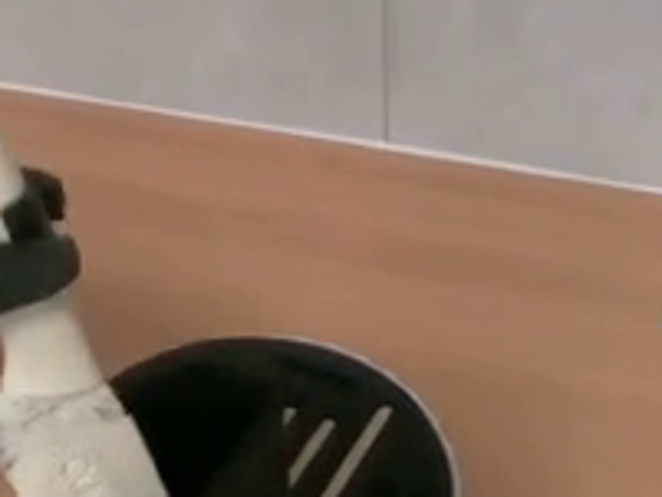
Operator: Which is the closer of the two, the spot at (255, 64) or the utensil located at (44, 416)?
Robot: The utensil located at (44, 416).
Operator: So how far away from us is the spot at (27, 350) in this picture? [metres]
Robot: 0.313 metres.
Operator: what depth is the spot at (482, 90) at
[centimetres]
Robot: 78.3 centimetres.
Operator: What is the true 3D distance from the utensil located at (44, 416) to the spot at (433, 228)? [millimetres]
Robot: 507 millimetres.
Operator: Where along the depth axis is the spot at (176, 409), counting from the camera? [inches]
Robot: 15.4 inches.
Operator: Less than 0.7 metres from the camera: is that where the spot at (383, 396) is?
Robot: Yes.
